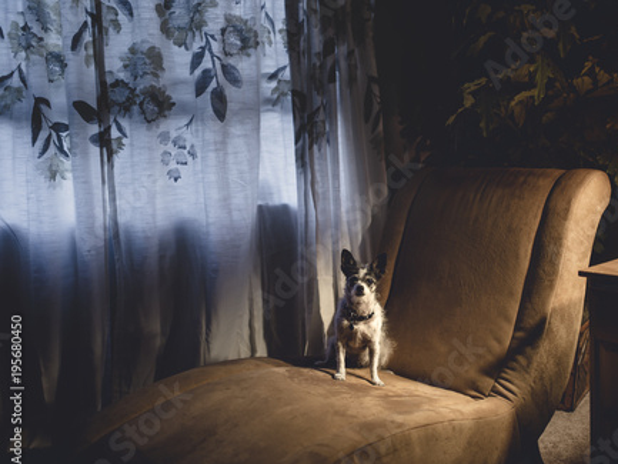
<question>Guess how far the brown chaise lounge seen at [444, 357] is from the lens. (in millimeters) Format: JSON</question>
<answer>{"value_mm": 1895}</answer>
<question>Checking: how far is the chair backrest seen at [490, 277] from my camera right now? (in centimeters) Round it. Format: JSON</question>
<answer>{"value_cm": 190}</answer>
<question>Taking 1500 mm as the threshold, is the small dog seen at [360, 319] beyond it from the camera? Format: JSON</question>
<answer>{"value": true}</answer>
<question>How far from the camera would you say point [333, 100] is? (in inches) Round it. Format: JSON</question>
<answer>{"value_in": 97}</answer>
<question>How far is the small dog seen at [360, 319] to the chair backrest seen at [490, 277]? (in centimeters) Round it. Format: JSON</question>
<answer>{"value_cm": 36}</answer>
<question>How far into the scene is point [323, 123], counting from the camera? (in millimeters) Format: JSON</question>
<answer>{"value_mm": 2431}</answer>
